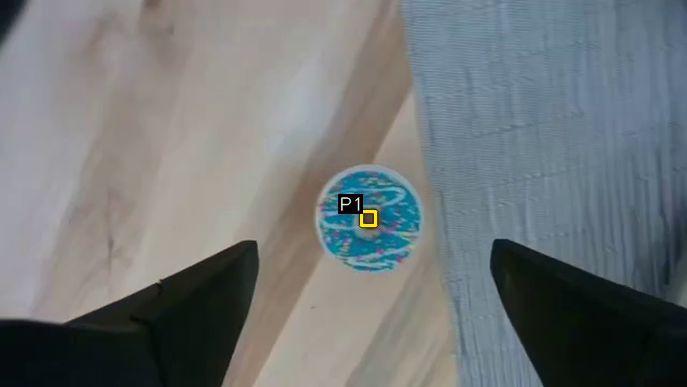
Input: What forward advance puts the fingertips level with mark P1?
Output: approximately 4.8 centimeters
